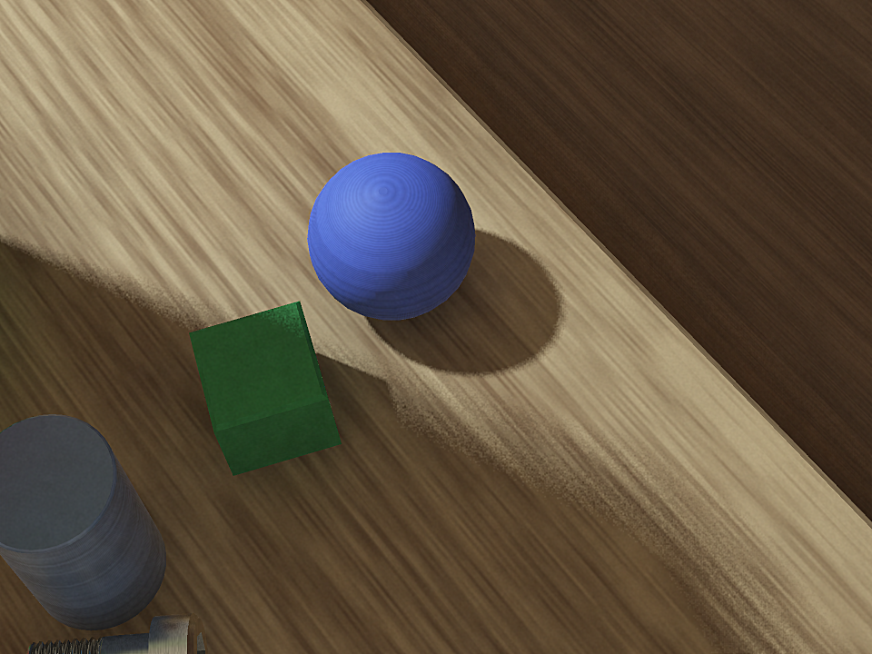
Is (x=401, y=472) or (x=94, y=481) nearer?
(x=94, y=481)

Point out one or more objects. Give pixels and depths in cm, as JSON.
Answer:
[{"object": "cube", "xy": [264, 388], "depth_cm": 38.9}, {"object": "ball", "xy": [391, 236], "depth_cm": 39.3}]

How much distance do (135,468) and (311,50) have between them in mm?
126

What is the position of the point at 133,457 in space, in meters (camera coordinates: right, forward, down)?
(-0.072, 0.413, 0.031)

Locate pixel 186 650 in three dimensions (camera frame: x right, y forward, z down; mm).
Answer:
(-53, 370, 69)

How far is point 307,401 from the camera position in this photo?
0.387 metres

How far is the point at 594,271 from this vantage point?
427 mm

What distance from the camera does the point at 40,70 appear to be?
47.0 cm

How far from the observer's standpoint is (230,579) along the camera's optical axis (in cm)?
39.6

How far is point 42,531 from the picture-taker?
35.1 cm

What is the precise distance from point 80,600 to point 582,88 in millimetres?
719

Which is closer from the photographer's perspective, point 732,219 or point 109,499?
point 109,499

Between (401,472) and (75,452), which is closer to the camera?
(75,452)

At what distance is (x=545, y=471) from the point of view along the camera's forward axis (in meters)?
0.403

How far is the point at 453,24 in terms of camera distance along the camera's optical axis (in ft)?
3.815

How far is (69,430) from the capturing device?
14.24 inches

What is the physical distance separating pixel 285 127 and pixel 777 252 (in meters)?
0.548

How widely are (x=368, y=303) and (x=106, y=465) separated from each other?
77 millimetres
